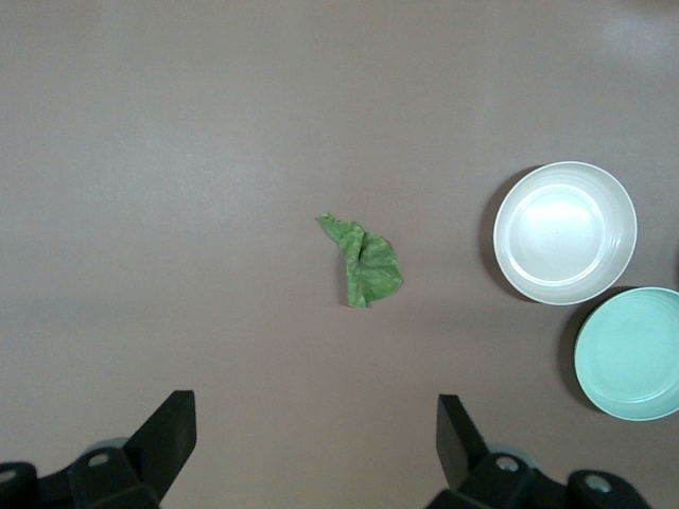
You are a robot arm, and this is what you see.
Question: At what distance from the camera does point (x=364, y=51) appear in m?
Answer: 0.559

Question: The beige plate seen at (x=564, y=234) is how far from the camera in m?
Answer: 0.581

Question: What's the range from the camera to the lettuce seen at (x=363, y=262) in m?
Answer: 0.580

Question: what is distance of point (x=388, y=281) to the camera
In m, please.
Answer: 0.584

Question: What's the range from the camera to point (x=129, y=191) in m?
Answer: 0.580

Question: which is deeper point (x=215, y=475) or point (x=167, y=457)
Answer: point (x=215, y=475)

